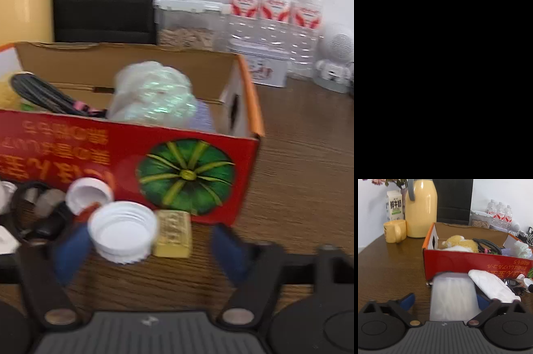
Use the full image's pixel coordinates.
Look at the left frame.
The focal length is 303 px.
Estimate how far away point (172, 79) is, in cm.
20.1
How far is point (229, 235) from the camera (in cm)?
10.9
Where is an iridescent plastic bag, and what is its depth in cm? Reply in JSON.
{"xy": [155, 95], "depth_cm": 19.2}
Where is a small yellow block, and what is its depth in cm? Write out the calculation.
Pixel: (174, 233)
Opposite edges: (157, 233), (192, 235)
Size in the image = sqrt((192 - 157)**2 + (235 - 233)**2) = 35 px
Physical size ~ 2.1 cm
Depth = focal length * physical size / size in the image = 303 * 2.1 / 35 = 18.2 cm
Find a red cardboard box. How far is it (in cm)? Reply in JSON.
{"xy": [53, 131], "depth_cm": 18.3}
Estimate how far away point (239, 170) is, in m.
0.170
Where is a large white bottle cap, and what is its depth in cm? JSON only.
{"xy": [122, 231], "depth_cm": 17.4}
